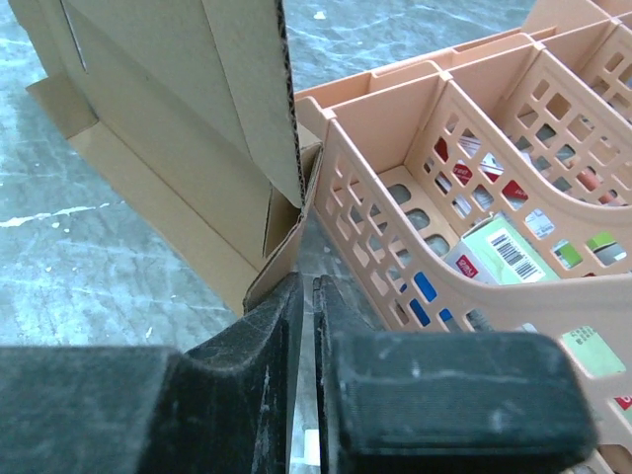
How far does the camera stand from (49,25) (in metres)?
0.232

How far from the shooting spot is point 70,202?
25.7 centimetres

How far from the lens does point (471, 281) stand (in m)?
0.149

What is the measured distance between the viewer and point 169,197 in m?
0.267

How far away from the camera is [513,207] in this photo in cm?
22.1

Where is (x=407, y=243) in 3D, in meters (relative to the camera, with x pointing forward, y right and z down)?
(0.180, 0.039, 0.004)

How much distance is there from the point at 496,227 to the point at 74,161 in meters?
0.282

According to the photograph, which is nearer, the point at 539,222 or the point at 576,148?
the point at 539,222

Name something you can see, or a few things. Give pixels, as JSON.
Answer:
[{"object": "box", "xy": [168, 127]}]

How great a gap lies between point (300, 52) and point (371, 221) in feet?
0.736

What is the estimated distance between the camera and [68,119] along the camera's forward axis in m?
0.282

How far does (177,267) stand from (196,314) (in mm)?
34

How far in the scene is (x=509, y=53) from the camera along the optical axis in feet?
0.801

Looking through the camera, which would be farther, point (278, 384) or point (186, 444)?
point (278, 384)

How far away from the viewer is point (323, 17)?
1.263 ft

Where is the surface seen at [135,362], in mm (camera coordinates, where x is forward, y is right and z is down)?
(35, -17, 12)

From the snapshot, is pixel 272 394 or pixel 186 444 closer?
pixel 186 444

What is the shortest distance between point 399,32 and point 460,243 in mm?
273
